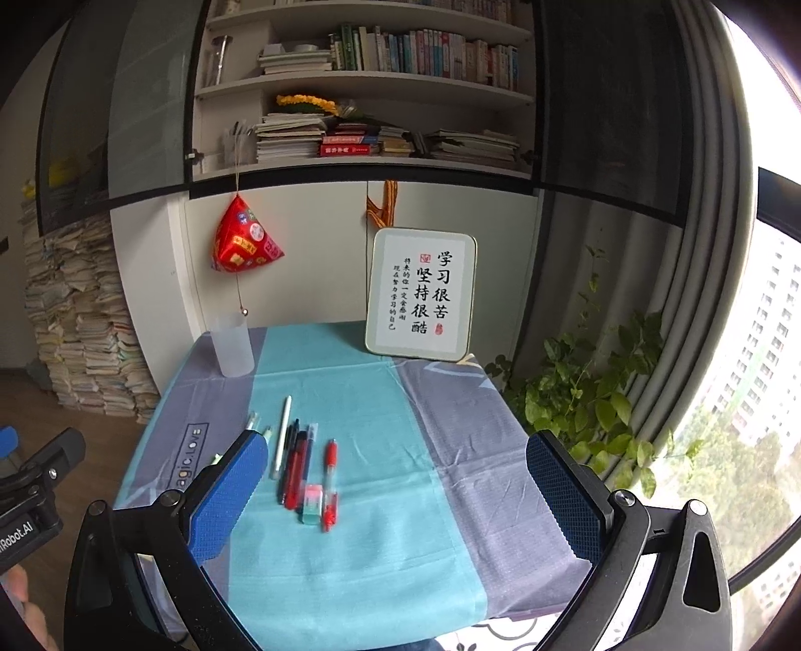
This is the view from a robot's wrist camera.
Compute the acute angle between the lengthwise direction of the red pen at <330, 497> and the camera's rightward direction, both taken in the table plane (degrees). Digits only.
82
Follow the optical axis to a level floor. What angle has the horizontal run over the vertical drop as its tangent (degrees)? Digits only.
63
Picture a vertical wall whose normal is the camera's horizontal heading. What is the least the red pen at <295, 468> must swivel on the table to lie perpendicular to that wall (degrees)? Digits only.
6
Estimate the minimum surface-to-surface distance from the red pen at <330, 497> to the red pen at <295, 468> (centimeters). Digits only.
2.7
